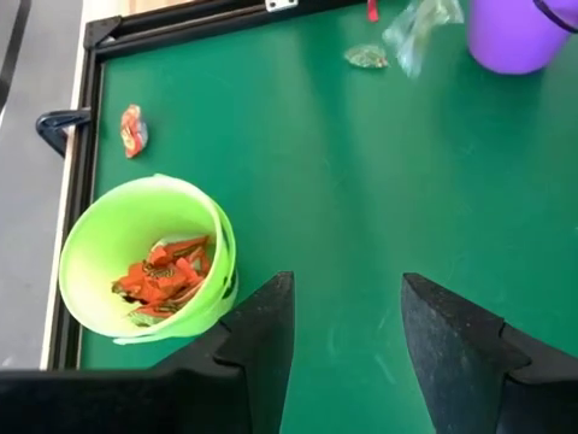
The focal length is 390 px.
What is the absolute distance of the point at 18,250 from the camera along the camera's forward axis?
157.0cm

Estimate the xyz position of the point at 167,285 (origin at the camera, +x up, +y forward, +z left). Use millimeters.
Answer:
(-68, 399, 121)

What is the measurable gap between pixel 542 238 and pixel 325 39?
40.7 cm

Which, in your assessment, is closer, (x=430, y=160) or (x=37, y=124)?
(x=430, y=160)

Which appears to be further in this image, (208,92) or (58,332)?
(208,92)

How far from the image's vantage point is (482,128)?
0.47 m

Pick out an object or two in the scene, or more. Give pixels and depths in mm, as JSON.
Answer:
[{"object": "lime basket", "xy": [149, 271], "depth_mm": 407}]

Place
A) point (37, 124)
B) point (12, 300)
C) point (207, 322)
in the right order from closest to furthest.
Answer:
point (207, 322) → point (37, 124) → point (12, 300)

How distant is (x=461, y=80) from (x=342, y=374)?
40.7cm

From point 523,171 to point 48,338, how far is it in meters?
0.57

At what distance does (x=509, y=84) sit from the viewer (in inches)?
19.50

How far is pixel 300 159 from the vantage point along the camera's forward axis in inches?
19.63

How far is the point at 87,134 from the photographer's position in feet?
1.84

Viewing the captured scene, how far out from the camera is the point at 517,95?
487mm

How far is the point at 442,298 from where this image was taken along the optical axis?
0.279ft

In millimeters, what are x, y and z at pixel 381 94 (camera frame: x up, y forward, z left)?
(166, 523, -125)

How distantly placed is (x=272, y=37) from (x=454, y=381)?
0.62 m

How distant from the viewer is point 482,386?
0.06 metres
